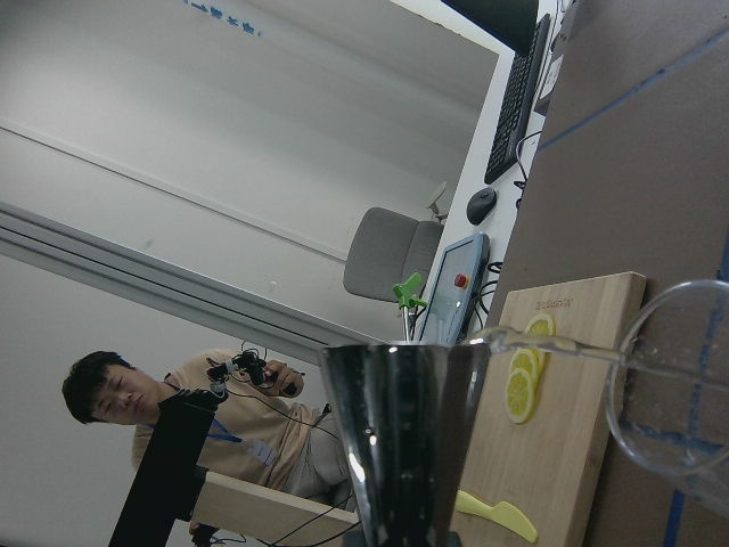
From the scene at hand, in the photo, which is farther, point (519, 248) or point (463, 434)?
point (519, 248)

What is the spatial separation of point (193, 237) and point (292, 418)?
3.923ft

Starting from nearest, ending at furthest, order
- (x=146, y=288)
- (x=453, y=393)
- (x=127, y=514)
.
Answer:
(x=453, y=393), (x=146, y=288), (x=127, y=514)

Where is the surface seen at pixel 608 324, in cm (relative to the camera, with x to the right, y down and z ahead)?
(22.7, 4.4, 49.4)

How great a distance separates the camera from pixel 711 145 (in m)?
0.473

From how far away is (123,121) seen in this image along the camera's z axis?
2.600 m

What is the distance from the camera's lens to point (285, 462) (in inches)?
67.55

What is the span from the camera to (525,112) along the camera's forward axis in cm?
122.7

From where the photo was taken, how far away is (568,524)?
1.471 feet

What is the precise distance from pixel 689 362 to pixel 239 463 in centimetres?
177.0

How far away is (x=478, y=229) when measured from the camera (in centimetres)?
125.9

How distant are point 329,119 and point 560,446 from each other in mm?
2576

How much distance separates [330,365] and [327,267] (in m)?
2.585

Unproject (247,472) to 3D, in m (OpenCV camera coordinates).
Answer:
(-0.389, 0.650, 1.757)

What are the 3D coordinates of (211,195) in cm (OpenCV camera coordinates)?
(-76.5, -40.3, 263.5)

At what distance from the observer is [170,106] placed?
105.00 inches

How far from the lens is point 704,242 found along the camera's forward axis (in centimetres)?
44.1

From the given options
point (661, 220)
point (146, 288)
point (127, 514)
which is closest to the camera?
point (661, 220)

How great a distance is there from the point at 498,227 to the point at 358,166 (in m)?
1.779

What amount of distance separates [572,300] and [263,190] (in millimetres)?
2306

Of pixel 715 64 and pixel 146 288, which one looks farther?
pixel 146 288

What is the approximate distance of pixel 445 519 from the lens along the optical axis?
0.124m

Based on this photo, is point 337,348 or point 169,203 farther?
point 169,203
